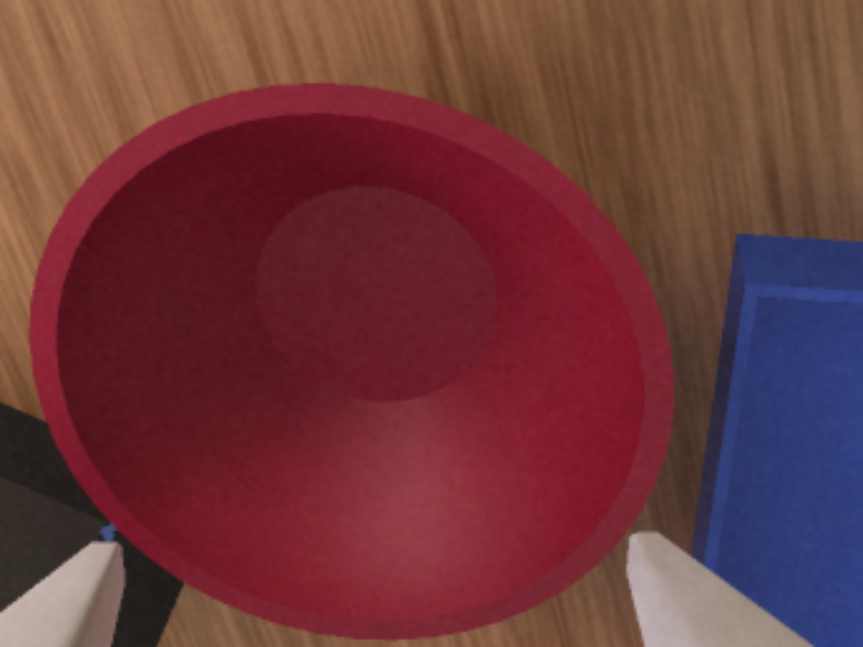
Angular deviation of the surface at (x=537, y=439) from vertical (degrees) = 41
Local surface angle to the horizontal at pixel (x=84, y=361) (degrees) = 62
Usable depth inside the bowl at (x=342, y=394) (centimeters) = 3.3
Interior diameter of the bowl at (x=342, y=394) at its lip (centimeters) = 9.7
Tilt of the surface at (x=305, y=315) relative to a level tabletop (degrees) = 0
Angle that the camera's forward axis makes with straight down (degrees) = 31
